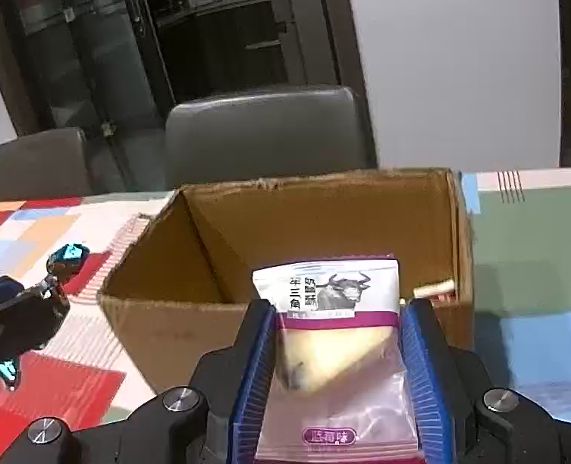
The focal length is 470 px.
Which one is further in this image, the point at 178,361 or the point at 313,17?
the point at 313,17

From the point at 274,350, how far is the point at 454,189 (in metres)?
0.24

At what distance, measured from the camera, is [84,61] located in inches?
65.70

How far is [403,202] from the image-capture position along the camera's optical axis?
1.139 feet

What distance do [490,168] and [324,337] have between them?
1.42 m

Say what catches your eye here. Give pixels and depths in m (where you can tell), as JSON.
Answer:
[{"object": "cardboard box", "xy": [158, 331], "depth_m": 0.282}, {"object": "candy", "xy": [75, 253]}]

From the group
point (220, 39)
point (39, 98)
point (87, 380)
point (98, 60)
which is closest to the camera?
point (87, 380)

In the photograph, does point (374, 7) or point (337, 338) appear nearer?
point (337, 338)

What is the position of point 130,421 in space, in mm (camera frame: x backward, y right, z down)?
(-77, -29, 34)

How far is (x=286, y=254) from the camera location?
407 millimetres

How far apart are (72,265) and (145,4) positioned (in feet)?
5.18

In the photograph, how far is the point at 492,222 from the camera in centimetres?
49.7

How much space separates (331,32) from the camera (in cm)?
126.2

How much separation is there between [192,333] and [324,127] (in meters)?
0.49

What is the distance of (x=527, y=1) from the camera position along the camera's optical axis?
40.76 inches

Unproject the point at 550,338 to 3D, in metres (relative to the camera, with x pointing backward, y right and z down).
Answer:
(-0.346, 0.222, 0.096)

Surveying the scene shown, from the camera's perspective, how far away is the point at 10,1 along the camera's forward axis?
159.4 centimetres

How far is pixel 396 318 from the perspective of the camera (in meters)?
0.12
